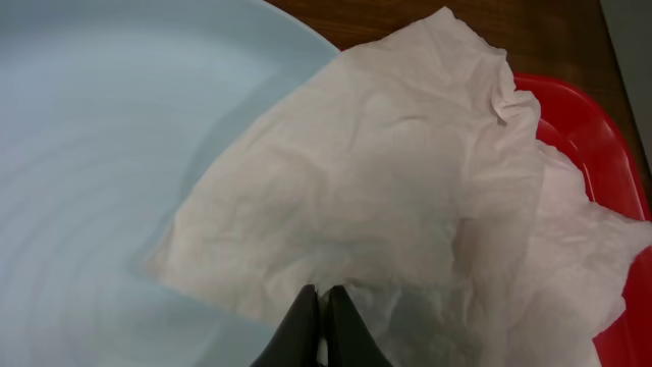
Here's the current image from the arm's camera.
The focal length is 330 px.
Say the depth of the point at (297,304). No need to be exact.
0.08 metres
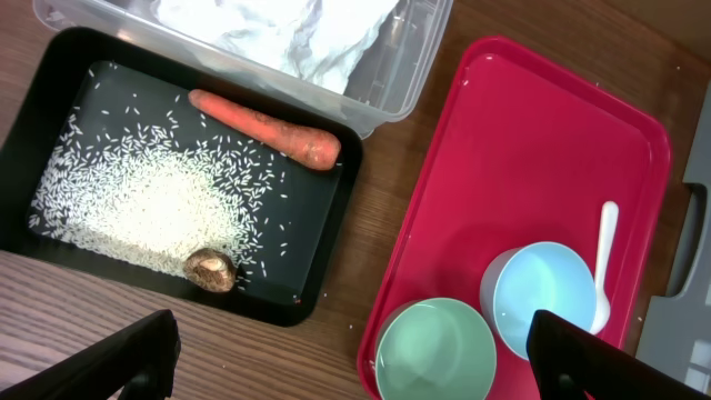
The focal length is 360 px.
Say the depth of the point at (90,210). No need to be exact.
0.31 metres
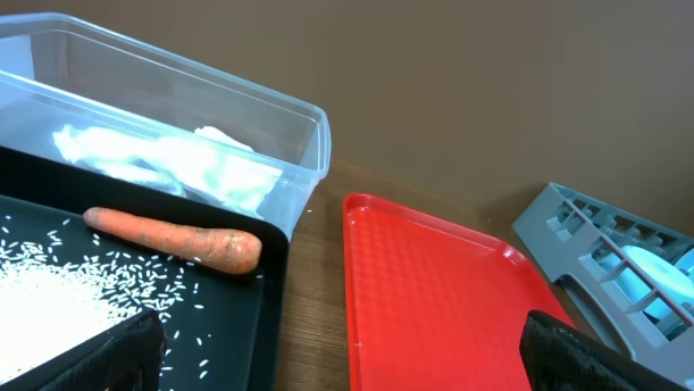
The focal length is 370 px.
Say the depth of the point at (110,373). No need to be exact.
0.07 metres
